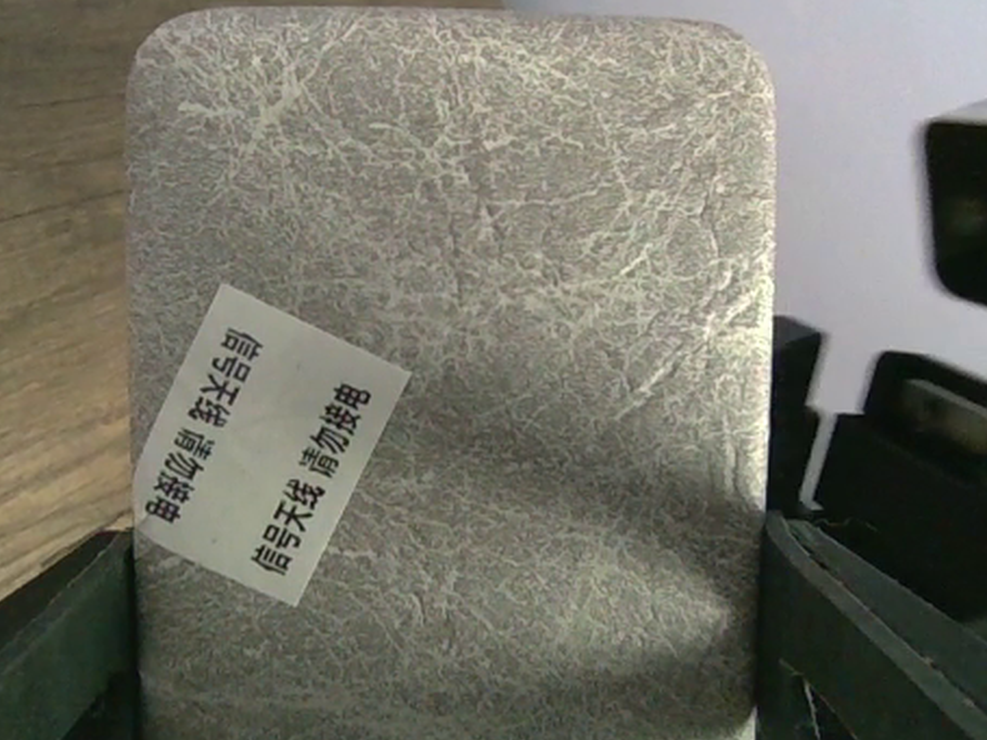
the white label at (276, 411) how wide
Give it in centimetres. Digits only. 2.0
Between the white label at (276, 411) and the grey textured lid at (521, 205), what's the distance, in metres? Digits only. 0.031
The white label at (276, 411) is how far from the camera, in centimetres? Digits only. 8.2
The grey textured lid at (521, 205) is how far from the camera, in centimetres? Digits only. 8.2
